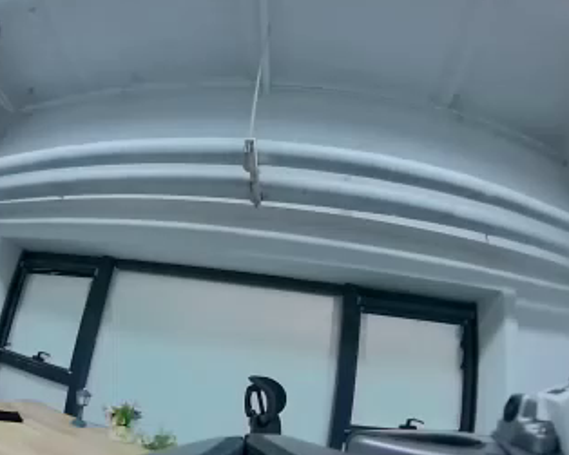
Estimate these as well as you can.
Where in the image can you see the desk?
[19, 443]

